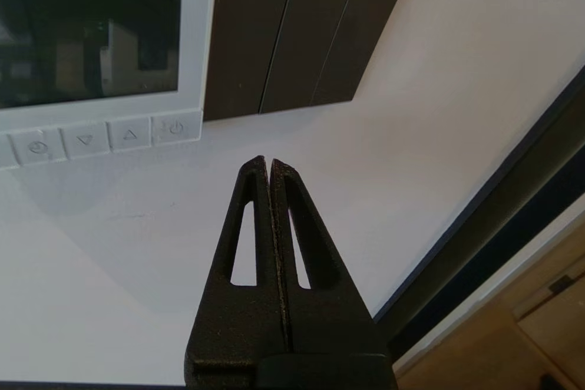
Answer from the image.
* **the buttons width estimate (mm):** 15
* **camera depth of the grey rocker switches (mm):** 150
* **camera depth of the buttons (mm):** 139
